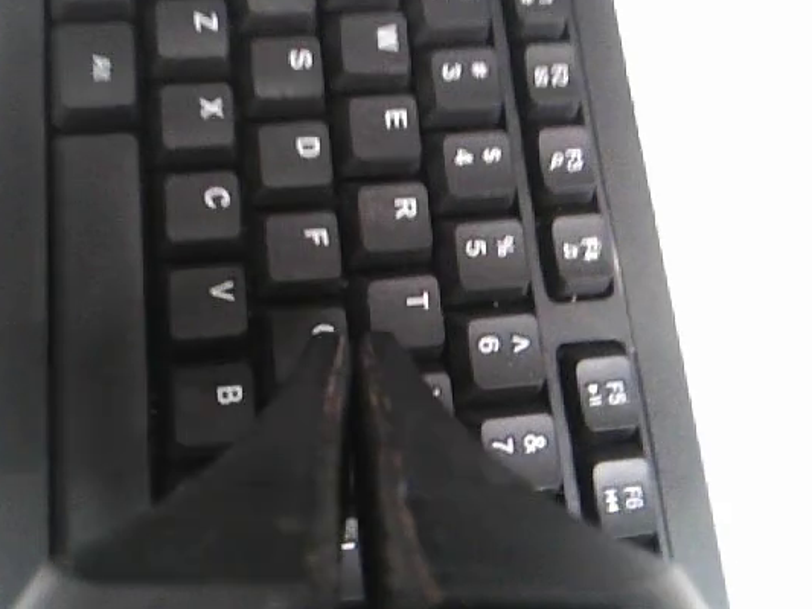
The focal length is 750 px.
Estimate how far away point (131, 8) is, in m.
0.157
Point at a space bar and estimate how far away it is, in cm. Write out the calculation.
Pixel: (99, 486)
Opposite edges: (54, 344), (146, 341)
Size in pixels = √((146 - 54)² + (344 - 341)²) = 92 px
True size ≈ 1.7 cm
Depth = focal length · true size / size in pixels = 750 · 1.7 / 92 = 13.9 cm
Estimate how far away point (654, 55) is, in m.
0.191
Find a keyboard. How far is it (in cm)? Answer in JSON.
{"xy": [273, 113], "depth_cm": 15.5}
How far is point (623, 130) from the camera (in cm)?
16.3
